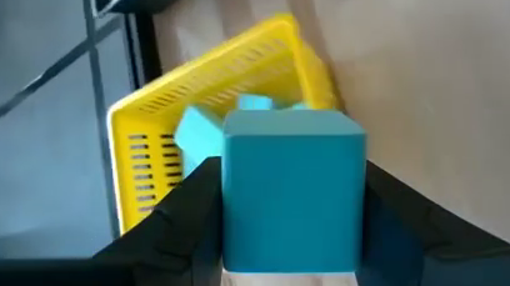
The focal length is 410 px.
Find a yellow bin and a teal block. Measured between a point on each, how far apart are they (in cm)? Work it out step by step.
Yellow bin: at (265, 64), depth ~ 23.5 cm
Teal block: at (294, 151), depth ~ 8.0 cm
Difference across the image ~ 3.4 cm
Depth difference = 23.5 - 8.0 = 15.5 cm
Total distance = sqrt(difference across the image**2 + depth difference**2) = sqrt(3.4**2 + 15.5**2) = 15.9 cm
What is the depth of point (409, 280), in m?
0.066
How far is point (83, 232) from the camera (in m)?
1.910
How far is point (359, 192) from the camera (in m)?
0.081
